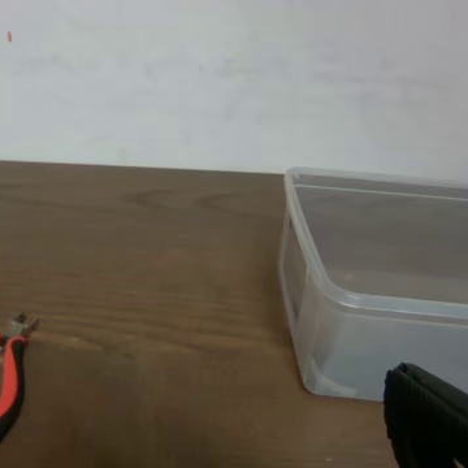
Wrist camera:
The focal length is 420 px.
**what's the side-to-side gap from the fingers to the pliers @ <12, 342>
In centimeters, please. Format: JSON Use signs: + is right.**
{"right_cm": -12.2}

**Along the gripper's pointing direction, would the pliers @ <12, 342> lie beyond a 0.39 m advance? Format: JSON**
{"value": false}

